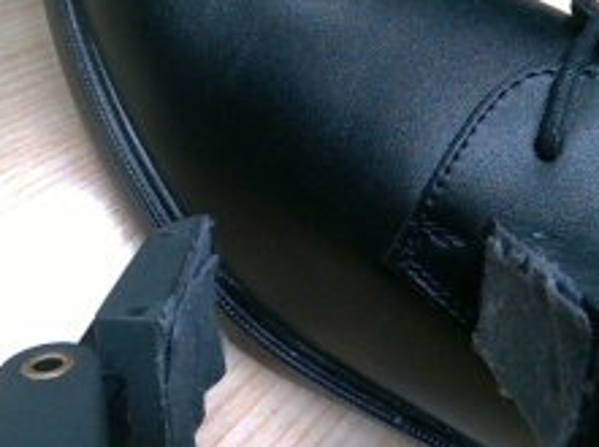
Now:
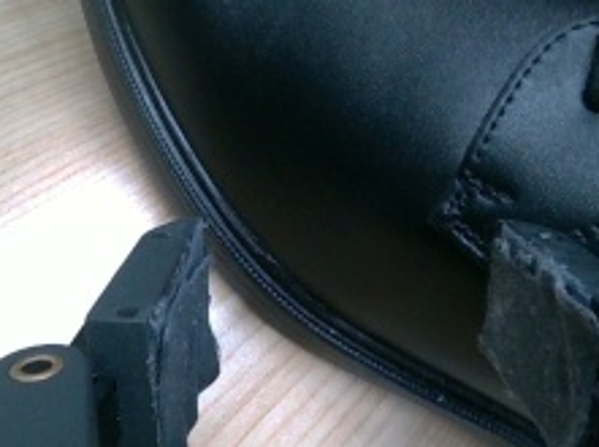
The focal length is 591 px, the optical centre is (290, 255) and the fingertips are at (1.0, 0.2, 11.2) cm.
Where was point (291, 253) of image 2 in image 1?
[253, 279]
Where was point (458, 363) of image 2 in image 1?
[412, 388]
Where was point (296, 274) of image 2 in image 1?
[258, 299]
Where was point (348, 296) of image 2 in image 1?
[308, 322]
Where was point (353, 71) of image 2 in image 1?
[315, 107]
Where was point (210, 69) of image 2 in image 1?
[174, 95]
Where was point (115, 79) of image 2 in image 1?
[80, 98]
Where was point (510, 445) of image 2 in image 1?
out of view
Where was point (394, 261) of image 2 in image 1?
[352, 292]
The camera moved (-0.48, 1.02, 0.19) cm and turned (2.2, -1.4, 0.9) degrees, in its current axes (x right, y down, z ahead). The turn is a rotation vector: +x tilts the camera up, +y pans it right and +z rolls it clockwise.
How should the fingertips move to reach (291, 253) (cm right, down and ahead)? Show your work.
Match in image 1: (253, 279)
Lens distortion: small
Corrected for the turn = (253, 279) rotated by (-2.2, 1.4, -0.9) degrees = (268, 302)
Shift in y = 302 - 253 = 49 px
Pixels from centre = 302 - 255 = 47 px
Depth = (focal length * move down - pixels from centre * move ahead) / shift = (591 * 1.02 - 47 * 0.19) / 49 = (602.82 - 8.93) / 49 = 593.89 / 49 = 12.1 cm
Right of the camera = (x - centre x) * depth / focal length = (291 - 290) * 12.1 / 591 = 0.0 cm
Down from the camera = (y - centre y) * depth / focal length = (253 - 255) * 12.1 / 591 = 0.0 cm
Offset = (right, down, depth) - fingertips = (0.0, 0.0, 12.1) - (1.0, 0.2, 11.2) = (-1.0, -0.2, 0.9) cm
Would closing now pinch that exact spot? maybe
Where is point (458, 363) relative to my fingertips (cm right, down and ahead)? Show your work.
Match in image 1: (412, 388)
Lens distortion: small
Corrected for the turn = (412, 388) rotated by (-2.2, 1.4, -0.9) degrees = (431, 411)
Shift in y = 411 - 363 = 48 px
Pixels from centre = 411 - 255 = 156 px
Depth = (focal length * move down - pixels from centre * move ahead) / shift = (591 * 1.02 - 156 * 0.19) / 48 = (602.82 - 29.64) / 48 = 573.18 / 48 = 11.9 cm
Right of the camera = (x - centre x) * depth / focal length = (458 - 290) * 11.9 / 591 = 3.4 cm
Down from the camera = (y - centre y) * depth / focal length = (363 - 255) * 11.9 / 591 = 2.2 cm
Offset = (right, down, depth) - fingertips = (3.4, 2.2, 11.9) - (1.0, 0.2, 11.2) = (2.4, 2.0, 0.7) cm
Would closing now pinch that exact spot? no
